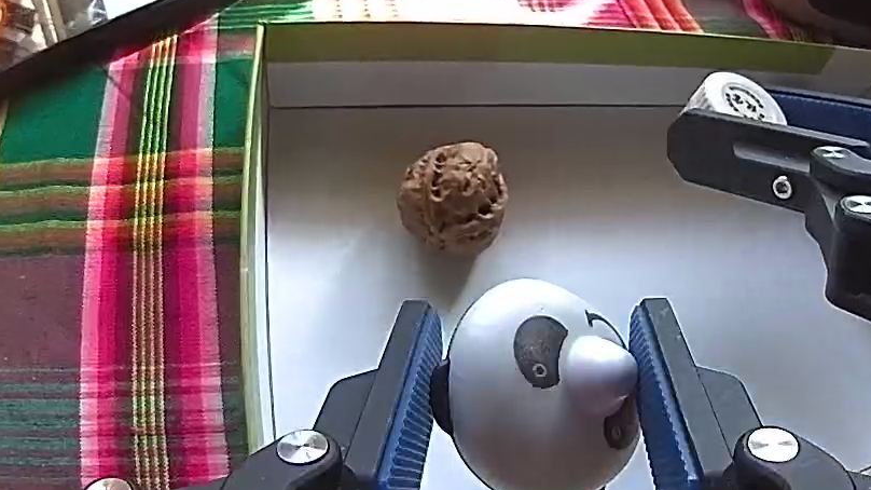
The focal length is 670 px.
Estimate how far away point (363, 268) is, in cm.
17.0
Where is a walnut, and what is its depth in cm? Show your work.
Position in the image: (450, 196)
Opposite edges: (397, 198), (508, 198)
Size in the image = 508 - 397 = 111 px
Actual size: about 2.8 cm
Depth = focal length * actual size / size in the image = 670 * 2.8 / 111 = 16.9 cm
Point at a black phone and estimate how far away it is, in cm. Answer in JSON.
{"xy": [49, 5], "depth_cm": 18.5}
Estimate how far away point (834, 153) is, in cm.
12.8
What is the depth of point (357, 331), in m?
0.16
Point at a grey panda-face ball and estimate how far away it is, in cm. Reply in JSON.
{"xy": [534, 416], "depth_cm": 10.4}
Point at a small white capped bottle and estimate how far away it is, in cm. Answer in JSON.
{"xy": [738, 99], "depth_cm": 17.0}
